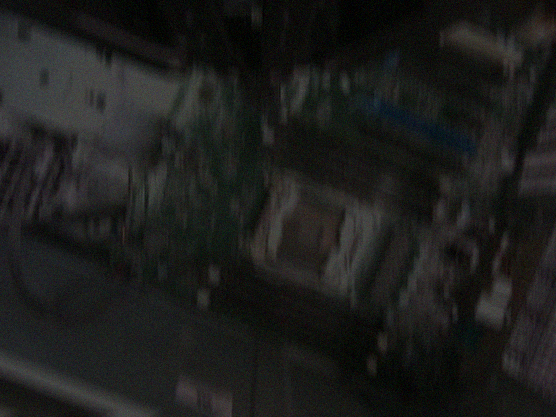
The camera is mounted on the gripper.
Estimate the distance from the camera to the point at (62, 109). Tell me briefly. The point at (62, 109) sits about 7.7 in away.
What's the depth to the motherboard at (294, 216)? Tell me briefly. I'd estimate 11.0 in.
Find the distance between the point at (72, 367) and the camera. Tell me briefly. I'd say 6.2 in.
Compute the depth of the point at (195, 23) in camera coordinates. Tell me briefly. Roughly 3.1 in.
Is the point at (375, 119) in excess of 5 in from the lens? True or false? true
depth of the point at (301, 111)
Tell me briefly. 11.1 in.
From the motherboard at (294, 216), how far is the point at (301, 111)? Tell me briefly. They're about 3.4 in apart.
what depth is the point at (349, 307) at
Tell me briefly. The camera is 11.1 in from the point at (349, 307).
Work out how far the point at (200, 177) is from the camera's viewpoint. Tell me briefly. 11.0 in, roughly.
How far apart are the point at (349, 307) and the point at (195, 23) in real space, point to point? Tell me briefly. It comes to 10.0 in.
